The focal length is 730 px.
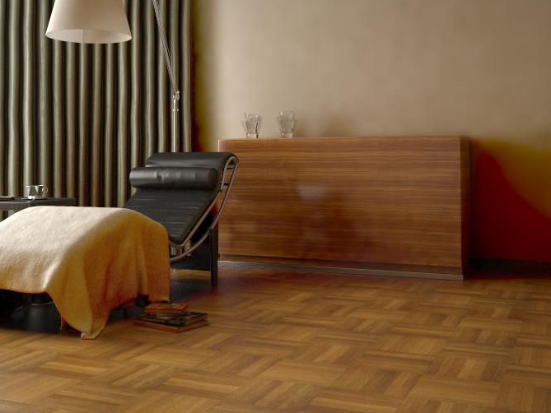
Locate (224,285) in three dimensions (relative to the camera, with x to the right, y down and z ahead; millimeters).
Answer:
(-303, 467, 4367)

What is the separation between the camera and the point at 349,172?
4.78 metres

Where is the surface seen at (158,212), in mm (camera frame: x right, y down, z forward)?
(-692, 35, 4312)

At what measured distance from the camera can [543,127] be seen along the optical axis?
471cm

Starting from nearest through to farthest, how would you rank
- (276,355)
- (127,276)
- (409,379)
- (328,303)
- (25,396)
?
(25,396), (409,379), (276,355), (127,276), (328,303)

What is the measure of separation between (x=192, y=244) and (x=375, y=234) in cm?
147

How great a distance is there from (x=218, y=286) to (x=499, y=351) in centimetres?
188

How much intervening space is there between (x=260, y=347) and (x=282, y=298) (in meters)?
1.04

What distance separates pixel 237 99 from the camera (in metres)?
5.54

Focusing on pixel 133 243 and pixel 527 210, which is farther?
pixel 527 210

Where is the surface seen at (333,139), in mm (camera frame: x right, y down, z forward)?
(382, -446, 4804)

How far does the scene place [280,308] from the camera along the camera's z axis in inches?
146

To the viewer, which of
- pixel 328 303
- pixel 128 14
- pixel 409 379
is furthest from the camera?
pixel 128 14

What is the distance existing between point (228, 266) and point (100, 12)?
6.99 ft

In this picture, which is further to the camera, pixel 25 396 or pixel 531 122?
pixel 531 122

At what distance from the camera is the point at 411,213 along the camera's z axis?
15.2ft

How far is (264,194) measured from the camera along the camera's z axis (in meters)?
5.01

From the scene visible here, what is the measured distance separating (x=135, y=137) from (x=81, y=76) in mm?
588

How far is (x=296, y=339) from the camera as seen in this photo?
3079 mm

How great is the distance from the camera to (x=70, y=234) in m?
3.25

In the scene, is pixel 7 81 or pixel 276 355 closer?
pixel 276 355

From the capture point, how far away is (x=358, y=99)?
17.0 ft

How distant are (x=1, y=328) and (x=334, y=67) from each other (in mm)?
2993
